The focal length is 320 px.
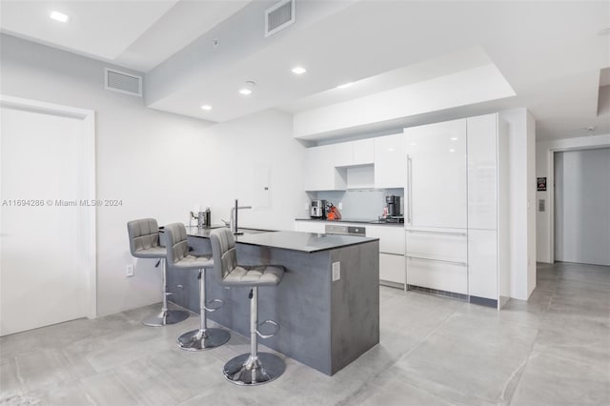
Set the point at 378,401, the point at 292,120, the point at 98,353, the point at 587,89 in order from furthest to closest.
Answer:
the point at 292,120 → the point at 587,89 → the point at 98,353 → the point at 378,401

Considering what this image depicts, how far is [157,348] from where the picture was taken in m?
2.72

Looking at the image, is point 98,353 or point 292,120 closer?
point 98,353

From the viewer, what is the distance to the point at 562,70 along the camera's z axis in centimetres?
274

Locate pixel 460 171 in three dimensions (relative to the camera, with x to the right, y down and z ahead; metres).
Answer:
(1.87, -0.38, 3.82)

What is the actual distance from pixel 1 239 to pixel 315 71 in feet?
10.9

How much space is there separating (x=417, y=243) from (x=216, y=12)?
3457 mm

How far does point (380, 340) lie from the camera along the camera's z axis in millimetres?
2814

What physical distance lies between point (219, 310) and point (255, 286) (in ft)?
4.28

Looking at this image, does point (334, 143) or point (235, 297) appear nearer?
point (235, 297)

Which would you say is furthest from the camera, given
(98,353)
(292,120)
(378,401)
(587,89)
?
(292,120)

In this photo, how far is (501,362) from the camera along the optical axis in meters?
2.44

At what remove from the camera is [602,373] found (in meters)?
2.28

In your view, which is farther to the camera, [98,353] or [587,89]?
[587,89]

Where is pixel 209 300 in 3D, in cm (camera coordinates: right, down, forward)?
(-101, 103, 335)

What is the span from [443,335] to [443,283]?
48.0 inches

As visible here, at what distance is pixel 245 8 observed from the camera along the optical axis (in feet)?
8.31

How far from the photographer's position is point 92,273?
11.2ft

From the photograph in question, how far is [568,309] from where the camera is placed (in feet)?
11.8

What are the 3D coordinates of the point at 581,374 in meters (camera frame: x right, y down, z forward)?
(1.98, 1.22, 2.27)

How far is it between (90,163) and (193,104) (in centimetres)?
126

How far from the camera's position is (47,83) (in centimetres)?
315

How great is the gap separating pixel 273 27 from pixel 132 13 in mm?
1009
